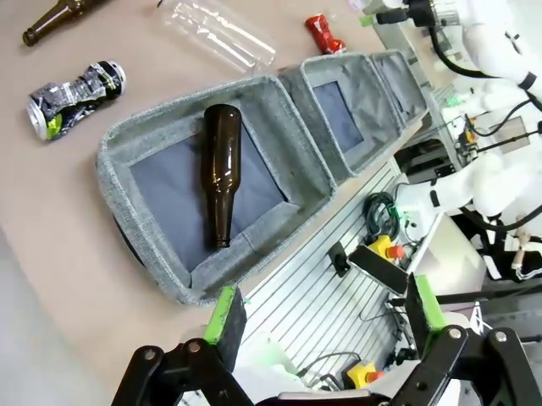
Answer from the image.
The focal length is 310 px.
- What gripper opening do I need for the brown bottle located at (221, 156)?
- 5 centimetres
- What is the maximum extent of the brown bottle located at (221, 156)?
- 20 centimetres
